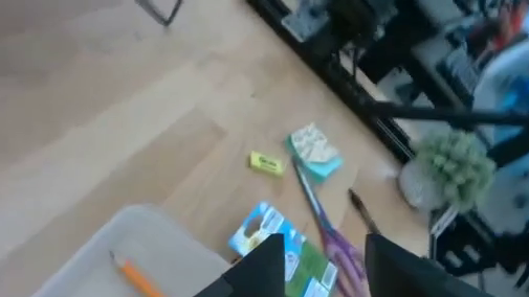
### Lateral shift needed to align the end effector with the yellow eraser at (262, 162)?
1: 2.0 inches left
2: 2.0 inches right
1: 2.0 inches left

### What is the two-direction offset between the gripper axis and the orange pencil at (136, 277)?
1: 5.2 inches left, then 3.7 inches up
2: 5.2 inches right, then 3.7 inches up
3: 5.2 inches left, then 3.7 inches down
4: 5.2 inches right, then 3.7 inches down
3: 5.2 inches left, then 3.7 inches down

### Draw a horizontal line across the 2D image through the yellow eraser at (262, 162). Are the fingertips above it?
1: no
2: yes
1: no

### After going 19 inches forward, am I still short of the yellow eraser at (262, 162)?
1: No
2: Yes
1: No

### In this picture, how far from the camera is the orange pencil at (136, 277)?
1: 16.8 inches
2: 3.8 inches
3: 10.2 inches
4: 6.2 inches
3: 10.2 inches

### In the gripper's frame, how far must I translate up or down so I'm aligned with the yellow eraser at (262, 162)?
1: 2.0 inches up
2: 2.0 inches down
2: 2.0 inches down

